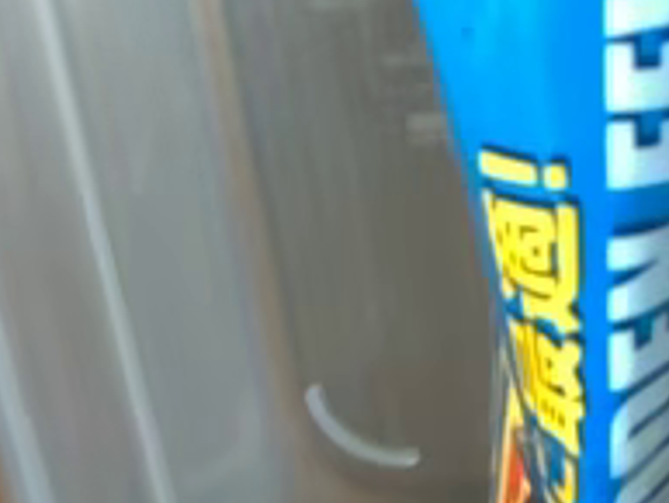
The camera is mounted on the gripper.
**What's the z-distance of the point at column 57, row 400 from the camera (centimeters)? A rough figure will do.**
29

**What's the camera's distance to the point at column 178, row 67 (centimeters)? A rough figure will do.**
25

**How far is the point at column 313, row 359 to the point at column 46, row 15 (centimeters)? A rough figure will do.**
10

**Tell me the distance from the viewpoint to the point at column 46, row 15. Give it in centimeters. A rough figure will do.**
25

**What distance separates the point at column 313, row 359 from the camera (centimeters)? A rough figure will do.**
28

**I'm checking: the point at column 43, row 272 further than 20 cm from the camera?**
yes

